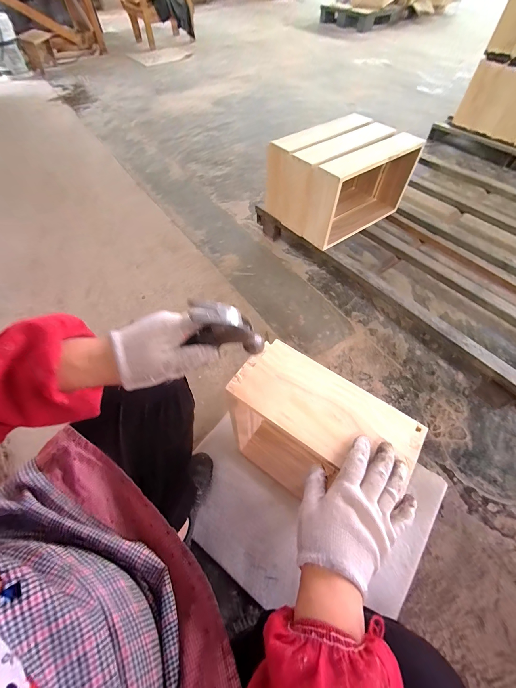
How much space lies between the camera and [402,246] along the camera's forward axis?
1.106 metres

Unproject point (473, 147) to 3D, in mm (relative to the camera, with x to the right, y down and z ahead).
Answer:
(1275, -1164, 1629)

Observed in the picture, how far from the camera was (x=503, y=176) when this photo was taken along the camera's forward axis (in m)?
1.549

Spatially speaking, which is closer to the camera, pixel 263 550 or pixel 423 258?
pixel 263 550

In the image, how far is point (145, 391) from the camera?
43.4cm

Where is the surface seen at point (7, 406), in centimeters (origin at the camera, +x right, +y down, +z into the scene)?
(-22.8, 5.6, 24.9)

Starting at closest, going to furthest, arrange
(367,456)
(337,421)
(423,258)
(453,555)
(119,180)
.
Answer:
(367,456) → (337,421) → (453,555) → (423,258) → (119,180)

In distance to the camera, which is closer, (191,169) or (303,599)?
(303,599)

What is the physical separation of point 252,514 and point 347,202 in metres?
1.236

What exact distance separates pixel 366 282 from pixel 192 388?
2.268ft

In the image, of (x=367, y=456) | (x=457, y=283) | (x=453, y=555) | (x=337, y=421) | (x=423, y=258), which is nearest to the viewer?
(x=367, y=456)

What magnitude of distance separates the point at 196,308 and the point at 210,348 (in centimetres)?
4.9

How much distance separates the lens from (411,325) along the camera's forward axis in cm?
100.0

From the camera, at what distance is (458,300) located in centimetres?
105.1

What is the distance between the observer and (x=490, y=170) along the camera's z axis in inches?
62.17

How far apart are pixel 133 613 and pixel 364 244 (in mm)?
1355

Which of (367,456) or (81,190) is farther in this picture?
(81,190)

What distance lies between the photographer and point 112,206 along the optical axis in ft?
4.740

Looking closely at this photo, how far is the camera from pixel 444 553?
660mm

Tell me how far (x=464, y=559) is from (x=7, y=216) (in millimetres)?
2384

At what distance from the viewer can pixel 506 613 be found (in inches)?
23.57

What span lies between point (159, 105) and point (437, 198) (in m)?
2.100

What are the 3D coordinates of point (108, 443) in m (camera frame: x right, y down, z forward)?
(-0.223, 0.149, 0.411)
